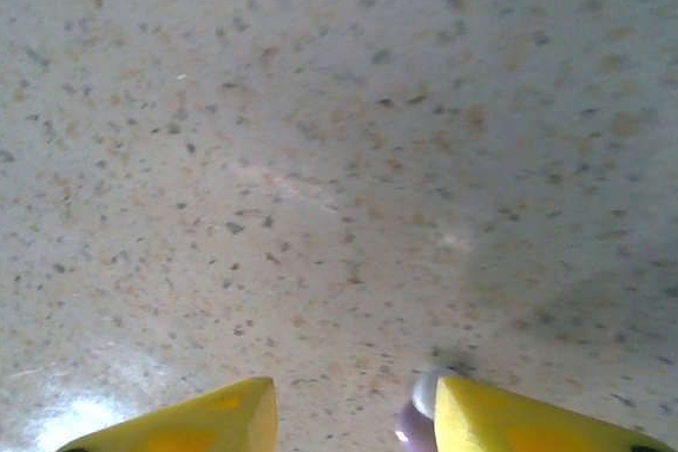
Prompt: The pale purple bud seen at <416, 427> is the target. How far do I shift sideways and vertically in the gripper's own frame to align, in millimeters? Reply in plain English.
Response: To center the pale purple bud seen at <416, 427> on the tool axis, the gripper moves 15 mm right and 22 mm down.

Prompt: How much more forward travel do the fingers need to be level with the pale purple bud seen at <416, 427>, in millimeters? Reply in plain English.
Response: Along the gripper's pointing direction, the pale purple bud seen at <416, 427> lies ahead of the fingertips by 12 mm.

